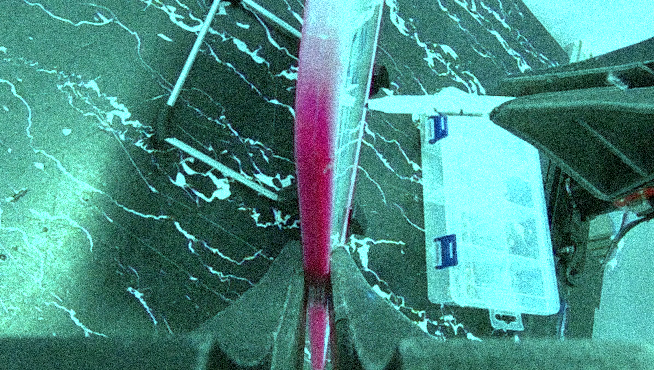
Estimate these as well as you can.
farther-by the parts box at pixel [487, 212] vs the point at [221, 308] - 12.0 centimetres
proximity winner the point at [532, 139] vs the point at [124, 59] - the point at [532, 139]
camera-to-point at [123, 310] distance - 27.3 centimetres
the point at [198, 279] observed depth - 30.3 centimetres
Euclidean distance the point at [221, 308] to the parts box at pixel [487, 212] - 25.0 centimetres
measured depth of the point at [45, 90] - 28.3 centimetres
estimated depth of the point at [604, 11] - 68.9 centimetres
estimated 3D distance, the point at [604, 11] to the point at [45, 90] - 72.9 centimetres
